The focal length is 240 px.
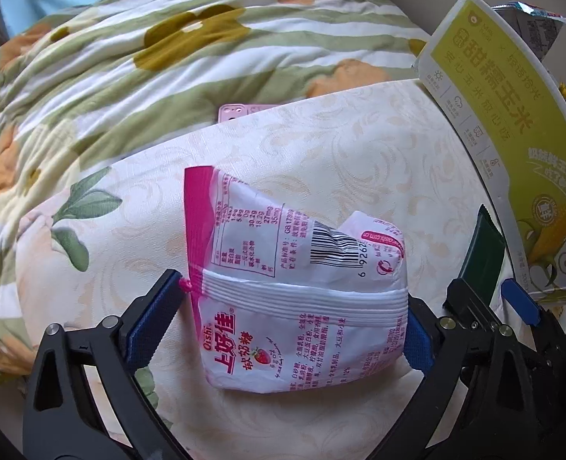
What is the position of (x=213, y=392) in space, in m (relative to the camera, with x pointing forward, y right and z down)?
(0.101, -0.036, 0.088)

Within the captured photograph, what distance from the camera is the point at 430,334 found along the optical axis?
2.56 inches

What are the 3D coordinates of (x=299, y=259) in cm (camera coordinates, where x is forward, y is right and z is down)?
(7.3, 0.5, 0.9)

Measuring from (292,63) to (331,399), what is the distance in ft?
1.58

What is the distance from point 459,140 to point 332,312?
0.22m

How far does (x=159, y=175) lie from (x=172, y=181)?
11mm

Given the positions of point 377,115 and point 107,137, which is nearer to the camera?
point 377,115

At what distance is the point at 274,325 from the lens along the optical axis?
7.6 cm

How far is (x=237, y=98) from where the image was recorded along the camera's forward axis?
34.7 cm

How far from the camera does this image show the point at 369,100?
0.550ft

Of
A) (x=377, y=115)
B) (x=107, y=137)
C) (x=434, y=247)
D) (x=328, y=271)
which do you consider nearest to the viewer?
(x=328, y=271)

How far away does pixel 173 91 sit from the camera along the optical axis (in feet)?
1.02

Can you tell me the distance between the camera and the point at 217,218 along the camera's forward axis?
80mm

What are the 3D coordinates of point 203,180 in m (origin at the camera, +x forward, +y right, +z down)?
(0.082, -0.029, -0.018)

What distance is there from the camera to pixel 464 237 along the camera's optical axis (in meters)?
0.15

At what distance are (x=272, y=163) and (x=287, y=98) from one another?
0.975 feet

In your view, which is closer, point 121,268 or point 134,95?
point 121,268

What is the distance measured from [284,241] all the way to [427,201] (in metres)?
0.13

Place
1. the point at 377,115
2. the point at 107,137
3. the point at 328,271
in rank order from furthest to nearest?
the point at 107,137
the point at 377,115
the point at 328,271

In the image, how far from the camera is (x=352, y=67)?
16.21 inches

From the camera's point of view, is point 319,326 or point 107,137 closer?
point 319,326

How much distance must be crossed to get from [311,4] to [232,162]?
0.69 metres

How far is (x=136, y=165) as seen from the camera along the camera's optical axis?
0.419ft
